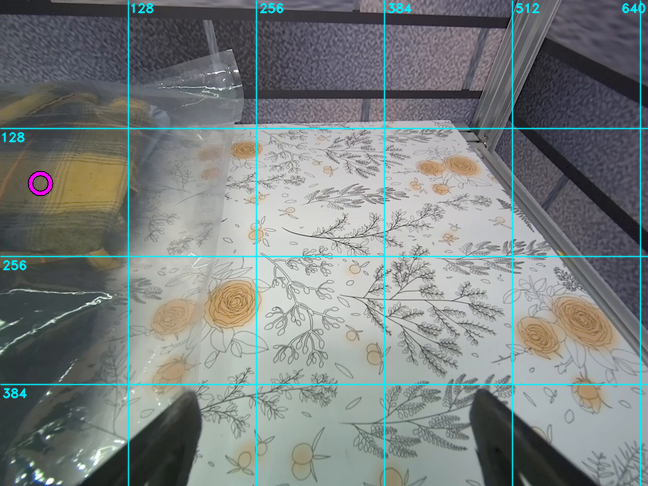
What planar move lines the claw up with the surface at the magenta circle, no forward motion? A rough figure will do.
Go 216 millimeters left and 37 millimeters up.
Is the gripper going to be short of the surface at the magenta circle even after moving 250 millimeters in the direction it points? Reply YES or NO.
NO.
